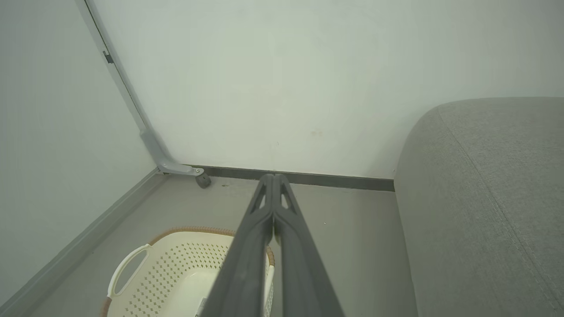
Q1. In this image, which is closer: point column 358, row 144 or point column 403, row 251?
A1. point column 403, row 251

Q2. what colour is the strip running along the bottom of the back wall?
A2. the strip along the bottom of the wall is dark grey.

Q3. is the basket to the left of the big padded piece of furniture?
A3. yes, it is

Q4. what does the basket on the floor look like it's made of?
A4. plastic, by the look of it

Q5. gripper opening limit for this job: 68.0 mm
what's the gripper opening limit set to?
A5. the gripper opening limit is 68.0 mm.

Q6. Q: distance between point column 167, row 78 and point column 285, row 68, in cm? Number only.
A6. 39.9

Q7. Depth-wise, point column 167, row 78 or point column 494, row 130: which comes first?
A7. point column 494, row 130

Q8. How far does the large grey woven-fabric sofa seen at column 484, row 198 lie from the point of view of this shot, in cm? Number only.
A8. 24.5

